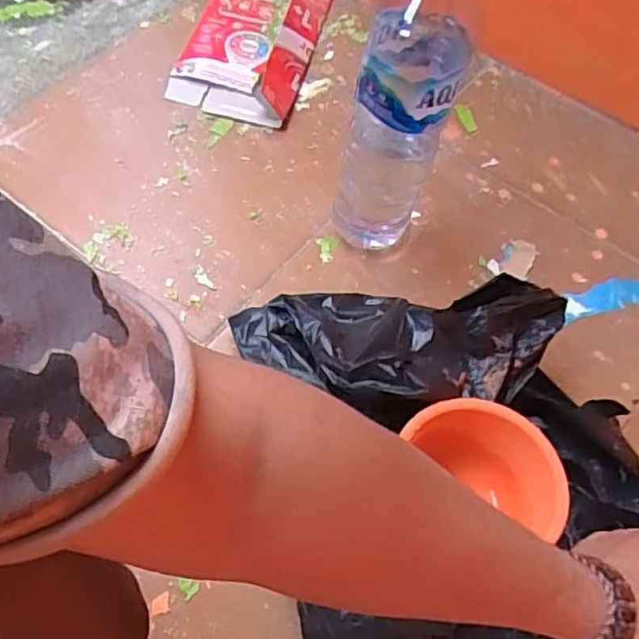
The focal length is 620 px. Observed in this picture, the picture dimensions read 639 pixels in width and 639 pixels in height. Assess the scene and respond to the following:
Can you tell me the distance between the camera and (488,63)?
91.4 centimetres

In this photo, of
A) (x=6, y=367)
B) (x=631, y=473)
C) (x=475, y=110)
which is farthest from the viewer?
(x=475, y=110)

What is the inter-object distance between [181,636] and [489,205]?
587mm

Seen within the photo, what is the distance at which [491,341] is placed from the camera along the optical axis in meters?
0.552

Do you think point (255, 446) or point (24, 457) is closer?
point (24, 457)

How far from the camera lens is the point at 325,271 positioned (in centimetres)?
69.1

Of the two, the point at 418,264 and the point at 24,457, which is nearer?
the point at 24,457

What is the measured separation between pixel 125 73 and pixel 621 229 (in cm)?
64.9

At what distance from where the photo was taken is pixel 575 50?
3.030 feet

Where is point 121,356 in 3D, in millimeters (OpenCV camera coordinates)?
(-54, 10, 164)

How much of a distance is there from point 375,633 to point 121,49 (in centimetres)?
79.0

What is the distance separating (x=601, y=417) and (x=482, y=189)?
0.325m

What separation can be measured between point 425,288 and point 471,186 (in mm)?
176

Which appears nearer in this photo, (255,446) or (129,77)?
(255,446)

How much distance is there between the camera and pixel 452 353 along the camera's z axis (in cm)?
54.1

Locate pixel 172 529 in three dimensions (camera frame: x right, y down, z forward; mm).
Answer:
(-44, 63, 178)

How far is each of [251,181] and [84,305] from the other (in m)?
0.604

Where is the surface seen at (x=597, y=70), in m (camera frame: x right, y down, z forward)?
(0.386, -0.347, 0.947)

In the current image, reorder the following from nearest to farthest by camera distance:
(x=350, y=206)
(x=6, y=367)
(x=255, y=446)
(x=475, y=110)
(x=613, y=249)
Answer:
(x=6, y=367) → (x=255, y=446) → (x=350, y=206) → (x=613, y=249) → (x=475, y=110)

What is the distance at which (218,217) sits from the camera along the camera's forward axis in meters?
0.709

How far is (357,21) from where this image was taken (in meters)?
0.931

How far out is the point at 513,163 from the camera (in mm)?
820

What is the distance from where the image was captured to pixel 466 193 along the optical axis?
78.5 centimetres
